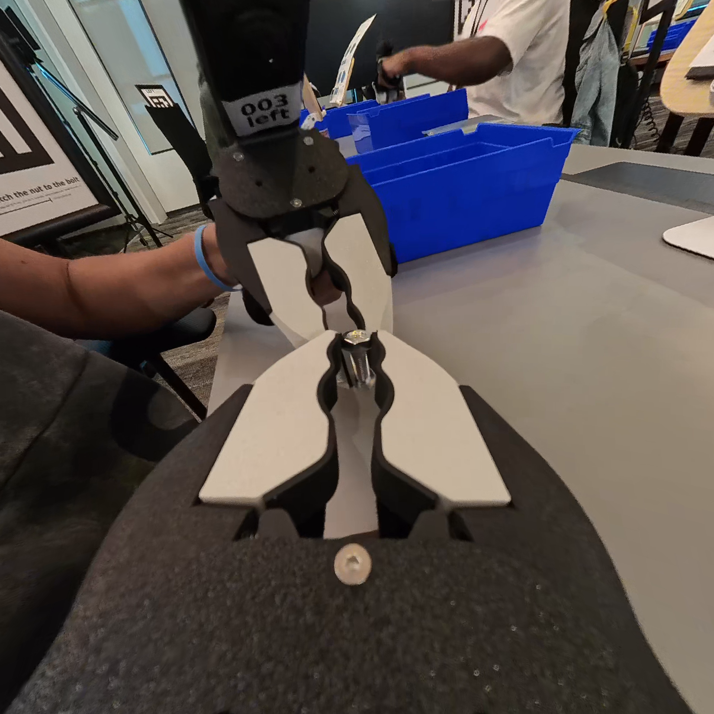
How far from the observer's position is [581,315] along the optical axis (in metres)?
0.261

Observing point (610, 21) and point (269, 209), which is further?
point (610, 21)

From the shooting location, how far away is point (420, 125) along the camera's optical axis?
826 millimetres

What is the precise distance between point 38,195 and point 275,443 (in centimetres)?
66.2

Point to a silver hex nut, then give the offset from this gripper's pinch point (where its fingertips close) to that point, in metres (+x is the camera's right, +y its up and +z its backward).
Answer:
[356, 336], offset (0.000, 0.000, 0.003)

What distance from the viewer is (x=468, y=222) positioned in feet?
1.224

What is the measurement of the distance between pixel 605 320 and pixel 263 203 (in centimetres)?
27.9

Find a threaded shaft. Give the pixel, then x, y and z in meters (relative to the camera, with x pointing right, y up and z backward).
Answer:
[359,369], at (0.001, -0.006, -0.143)

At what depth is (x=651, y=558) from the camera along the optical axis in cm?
13.6

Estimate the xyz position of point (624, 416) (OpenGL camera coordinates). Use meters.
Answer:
(0.167, -0.037, -0.187)

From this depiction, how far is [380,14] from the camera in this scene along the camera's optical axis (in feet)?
9.327

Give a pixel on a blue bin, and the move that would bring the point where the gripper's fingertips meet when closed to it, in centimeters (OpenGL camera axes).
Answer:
(464,193), offset (12.4, 17.9, -20.1)

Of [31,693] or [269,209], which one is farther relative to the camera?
[269,209]

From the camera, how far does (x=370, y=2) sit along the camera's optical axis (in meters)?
2.782

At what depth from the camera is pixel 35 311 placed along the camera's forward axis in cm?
30.1

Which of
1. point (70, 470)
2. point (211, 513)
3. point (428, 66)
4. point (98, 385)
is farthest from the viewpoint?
point (428, 66)

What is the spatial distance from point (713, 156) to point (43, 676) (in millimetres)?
3677

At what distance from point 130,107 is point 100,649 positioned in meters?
5.679

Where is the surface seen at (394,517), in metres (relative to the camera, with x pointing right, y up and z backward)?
(0.021, -0.090, -0.169)

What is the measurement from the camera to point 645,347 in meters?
0.223

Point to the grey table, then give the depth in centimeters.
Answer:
(541, 347), 24.3 centimeters
